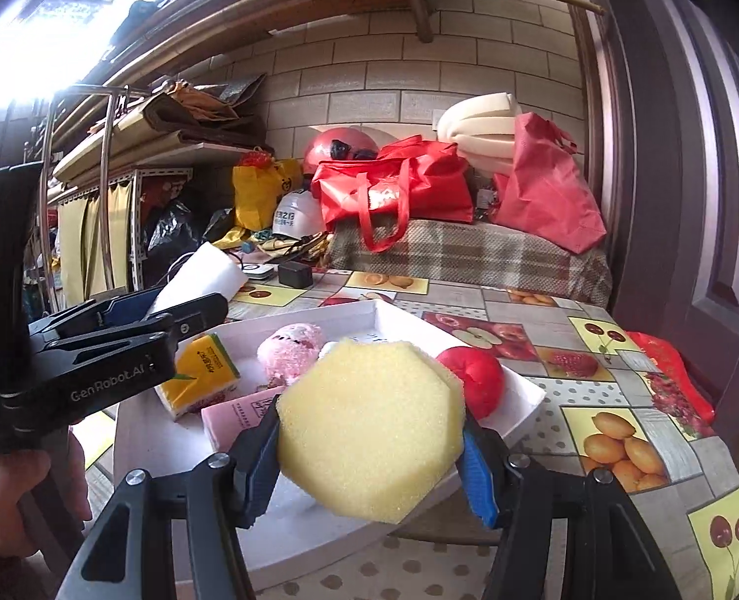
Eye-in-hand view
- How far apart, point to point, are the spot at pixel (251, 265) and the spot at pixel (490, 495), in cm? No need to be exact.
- 65 cm
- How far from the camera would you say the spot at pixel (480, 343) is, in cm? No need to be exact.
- 37 cm
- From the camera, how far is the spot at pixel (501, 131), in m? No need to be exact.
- 0.64 m
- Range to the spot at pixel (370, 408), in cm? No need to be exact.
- 9 cm
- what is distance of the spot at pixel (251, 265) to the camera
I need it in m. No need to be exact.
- 0.63 m
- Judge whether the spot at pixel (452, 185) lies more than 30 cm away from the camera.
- yes
